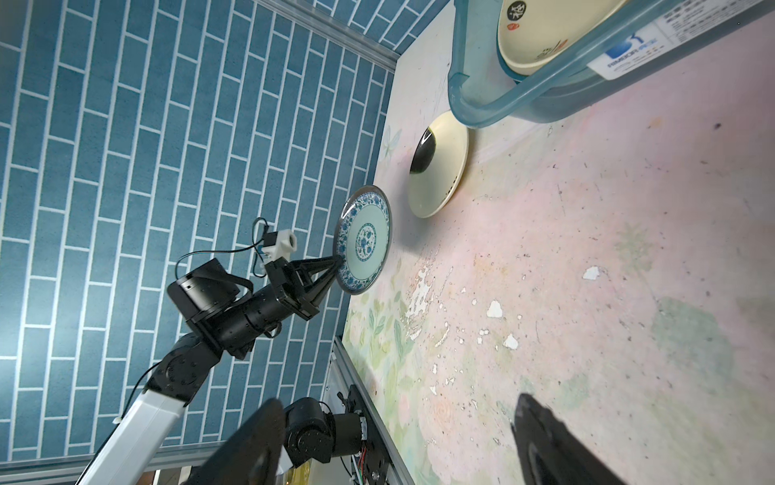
Moving straight along its axis, the tool tip reaches the level of the label sticker at (690, 19) after 4.8 in.
To center the label sticker at (690, 19) on the tool axis, the gripper moves 6.3 in right and 5.0 in up.
The axial distance from the jaws to the translucent teal plastic bin at (515, 96) is 6.5 in.
Getting the TCP in line with the translucent teal plastic bin at (515, 96) takes 3.6 in right and 3.7 in up.
